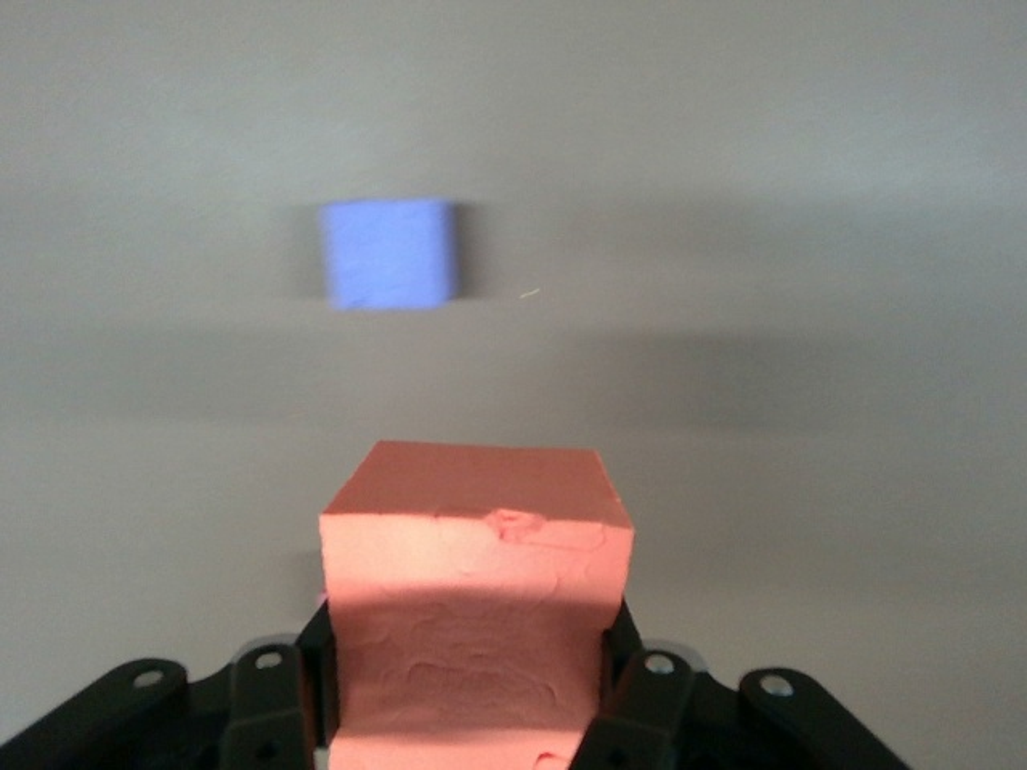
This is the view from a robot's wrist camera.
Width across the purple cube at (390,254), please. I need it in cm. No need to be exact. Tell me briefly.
Around 6cm across.
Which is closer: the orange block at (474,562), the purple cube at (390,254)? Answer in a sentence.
Pretty sure it's the orange block.
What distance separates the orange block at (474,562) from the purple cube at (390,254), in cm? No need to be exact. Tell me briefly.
Close to 25cm.
